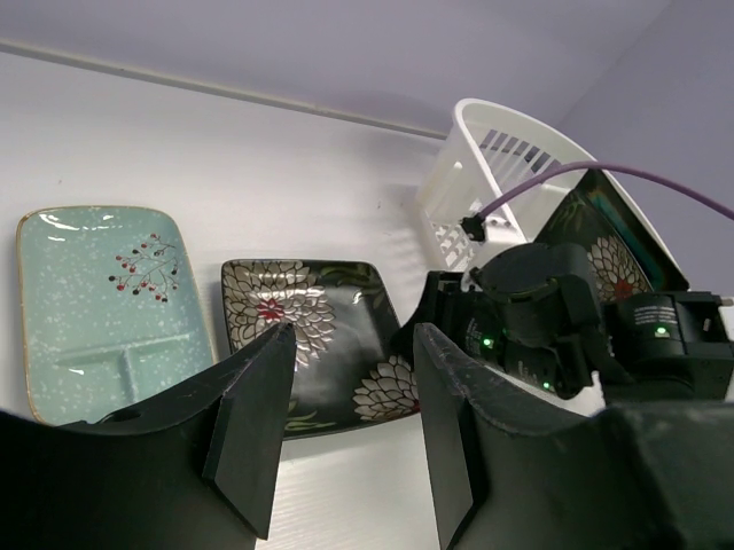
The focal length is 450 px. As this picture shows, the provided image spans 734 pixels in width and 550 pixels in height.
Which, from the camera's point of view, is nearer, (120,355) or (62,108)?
(120,355)

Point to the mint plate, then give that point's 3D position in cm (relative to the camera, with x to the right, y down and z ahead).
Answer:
(103, 298), at (-23.4, 1.5, 39.2)

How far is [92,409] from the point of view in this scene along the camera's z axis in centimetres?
34.0

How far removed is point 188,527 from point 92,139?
0.542 meters

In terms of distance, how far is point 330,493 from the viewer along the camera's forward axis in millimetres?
388

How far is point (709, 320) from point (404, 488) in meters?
0.286

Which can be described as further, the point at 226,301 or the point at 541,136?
the point at 541,136

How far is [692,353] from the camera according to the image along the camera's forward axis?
0.910 ft

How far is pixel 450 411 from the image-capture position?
0.082 m

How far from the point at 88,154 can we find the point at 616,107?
34.66 inches

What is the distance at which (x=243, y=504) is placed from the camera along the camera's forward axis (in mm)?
92

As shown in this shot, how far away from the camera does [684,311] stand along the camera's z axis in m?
0.297

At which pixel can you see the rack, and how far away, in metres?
[505, 143], 0.690 metres

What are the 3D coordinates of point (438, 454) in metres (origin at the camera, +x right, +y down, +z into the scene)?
(0.015, 0.038, 0.099)

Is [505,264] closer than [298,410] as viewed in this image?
Yes

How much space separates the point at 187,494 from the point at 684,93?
953 mm

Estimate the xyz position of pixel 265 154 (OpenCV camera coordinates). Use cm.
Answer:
(-14.2, -17.2, 60.6)

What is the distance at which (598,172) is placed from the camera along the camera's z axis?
23.10 inches

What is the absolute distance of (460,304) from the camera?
1.291 feet
